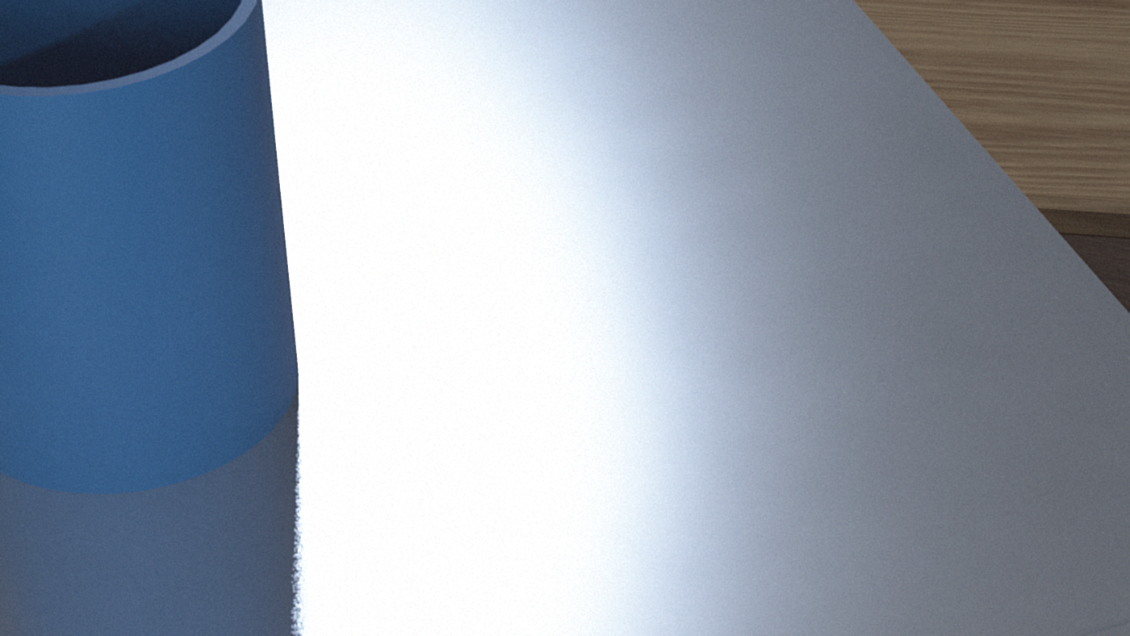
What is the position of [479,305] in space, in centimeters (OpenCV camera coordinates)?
(-1.9, -0.3, 62.9)

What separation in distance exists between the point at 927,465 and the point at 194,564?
0.15 meters

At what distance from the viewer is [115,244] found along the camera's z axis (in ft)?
1.78

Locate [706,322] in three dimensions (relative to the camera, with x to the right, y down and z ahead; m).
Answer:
(0.031, 0.001, 0.622)

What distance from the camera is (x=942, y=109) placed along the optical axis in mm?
689

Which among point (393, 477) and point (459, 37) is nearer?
point (393, 477)

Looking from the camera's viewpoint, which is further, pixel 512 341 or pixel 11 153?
pixel 512 341

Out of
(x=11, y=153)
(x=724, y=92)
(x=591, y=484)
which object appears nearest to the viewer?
(x=11, y=153)

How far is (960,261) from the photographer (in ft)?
2.09

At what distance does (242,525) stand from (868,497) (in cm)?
12.6

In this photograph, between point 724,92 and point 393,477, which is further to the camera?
point 724,92

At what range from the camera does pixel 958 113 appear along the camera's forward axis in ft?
6.35

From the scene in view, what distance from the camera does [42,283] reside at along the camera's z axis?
0.55 m

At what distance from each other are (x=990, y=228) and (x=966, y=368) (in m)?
0.05

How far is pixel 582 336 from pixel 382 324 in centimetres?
4.4

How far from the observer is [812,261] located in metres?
0.64

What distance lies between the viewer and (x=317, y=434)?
59.3cm

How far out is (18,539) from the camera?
569 millimetres

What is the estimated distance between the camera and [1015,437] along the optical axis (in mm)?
587

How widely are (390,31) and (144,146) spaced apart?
19.8 cm

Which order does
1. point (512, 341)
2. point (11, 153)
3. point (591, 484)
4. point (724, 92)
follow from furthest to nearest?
point (724, 92) → point (512, 341) → point (591, 484) → point (11, 153)

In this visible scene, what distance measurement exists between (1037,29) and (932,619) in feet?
5.01

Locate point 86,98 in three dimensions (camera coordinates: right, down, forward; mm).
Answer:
(-88, -41, 523)
